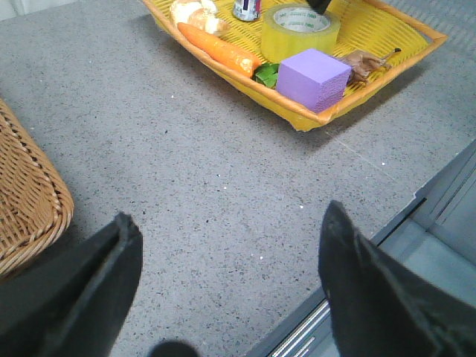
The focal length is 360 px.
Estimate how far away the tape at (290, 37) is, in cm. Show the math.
Real span: about 10.5 cm
Edges: (262, 33), (338, 33)
Apparent span = 338 - 262 = 76 px
Distance = focal length * real span / apparent span = 360 * 10.5 / 76 = 49.7 cm
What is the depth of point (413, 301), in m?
0.071
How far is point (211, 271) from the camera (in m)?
0.317
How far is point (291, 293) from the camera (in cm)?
30.7
